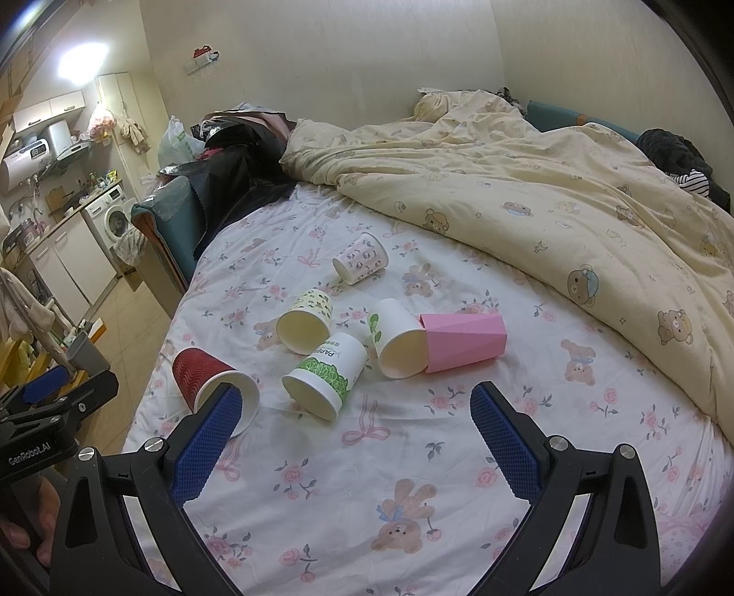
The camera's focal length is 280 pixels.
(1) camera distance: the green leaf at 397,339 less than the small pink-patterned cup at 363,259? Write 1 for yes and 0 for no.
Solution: 1
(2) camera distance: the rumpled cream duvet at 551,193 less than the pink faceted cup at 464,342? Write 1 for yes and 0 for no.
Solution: 0
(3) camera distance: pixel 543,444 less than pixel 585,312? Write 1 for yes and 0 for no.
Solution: 1
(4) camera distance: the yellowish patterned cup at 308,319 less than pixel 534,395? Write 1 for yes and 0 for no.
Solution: 0
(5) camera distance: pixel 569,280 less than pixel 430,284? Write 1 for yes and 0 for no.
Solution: 1
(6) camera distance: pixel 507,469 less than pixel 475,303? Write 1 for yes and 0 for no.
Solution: 1
